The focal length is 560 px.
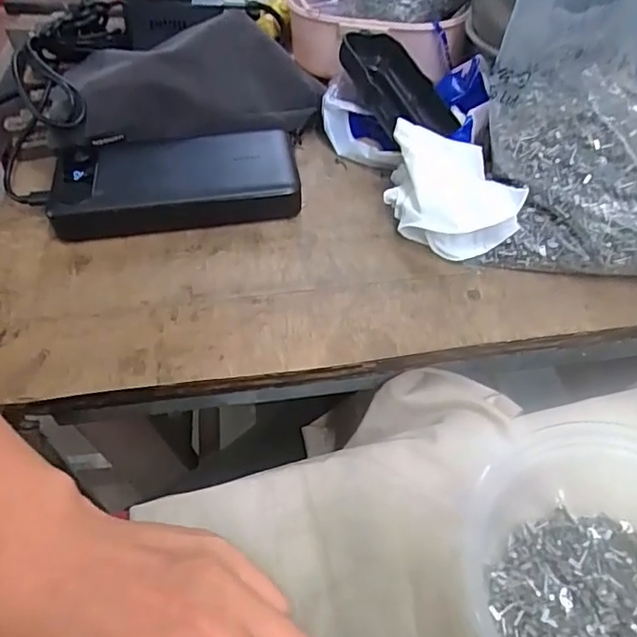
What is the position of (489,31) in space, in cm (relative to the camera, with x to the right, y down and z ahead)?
(12.3, -20.7, 40.2)

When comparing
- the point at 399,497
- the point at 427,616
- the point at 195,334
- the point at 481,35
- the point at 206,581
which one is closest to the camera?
the point at 206,581

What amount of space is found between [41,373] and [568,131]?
1.057ft

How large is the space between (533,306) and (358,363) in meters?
0.109

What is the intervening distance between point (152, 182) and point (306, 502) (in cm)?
21.8

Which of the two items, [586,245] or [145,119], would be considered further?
[145,119]

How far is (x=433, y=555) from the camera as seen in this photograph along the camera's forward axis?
0.254 meters

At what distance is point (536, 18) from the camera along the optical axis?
1.035 ft

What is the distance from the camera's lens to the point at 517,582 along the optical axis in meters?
0.246

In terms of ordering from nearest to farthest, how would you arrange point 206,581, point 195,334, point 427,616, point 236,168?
point 206,581 < point 427,616 < point 195,334 < point 236,168

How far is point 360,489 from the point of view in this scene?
0.277 meters

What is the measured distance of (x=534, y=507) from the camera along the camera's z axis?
0.876 ft

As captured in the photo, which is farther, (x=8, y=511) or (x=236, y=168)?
(x=236, y=168)

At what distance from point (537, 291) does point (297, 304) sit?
0.141 meters

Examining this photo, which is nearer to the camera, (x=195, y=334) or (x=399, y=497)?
(x=399, y=497)

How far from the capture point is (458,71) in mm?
402

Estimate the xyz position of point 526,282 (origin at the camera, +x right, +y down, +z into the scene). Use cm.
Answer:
(12.3, -2.1, 33.1)

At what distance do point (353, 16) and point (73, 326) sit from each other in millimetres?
318

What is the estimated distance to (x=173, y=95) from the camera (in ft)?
1.263

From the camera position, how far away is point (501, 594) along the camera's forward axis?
24.4 cm

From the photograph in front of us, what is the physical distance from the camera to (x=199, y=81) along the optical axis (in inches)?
15.53

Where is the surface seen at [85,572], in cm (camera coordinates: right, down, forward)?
(-7.8, 8.5, 18.8)

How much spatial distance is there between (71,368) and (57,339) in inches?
0.93
